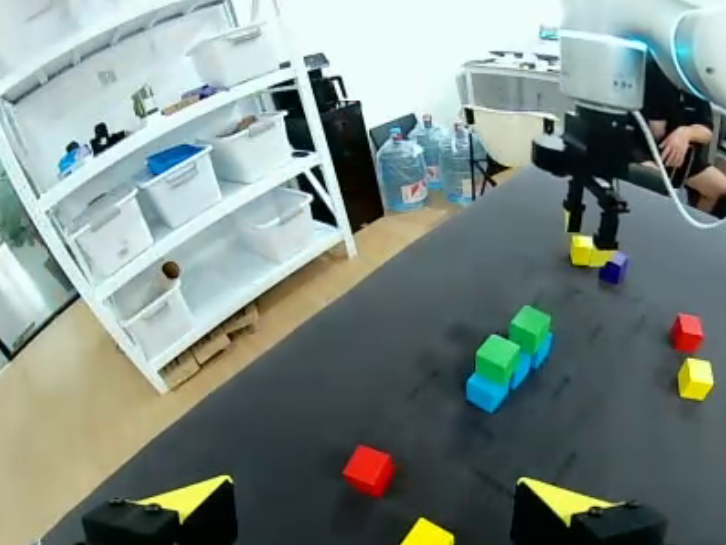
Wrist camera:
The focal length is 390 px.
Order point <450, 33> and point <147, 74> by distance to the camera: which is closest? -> Point <147, 74>
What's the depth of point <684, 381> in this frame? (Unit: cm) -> 28 cm
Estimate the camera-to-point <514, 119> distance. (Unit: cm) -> 146 cm
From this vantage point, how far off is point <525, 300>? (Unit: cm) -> 44 cm
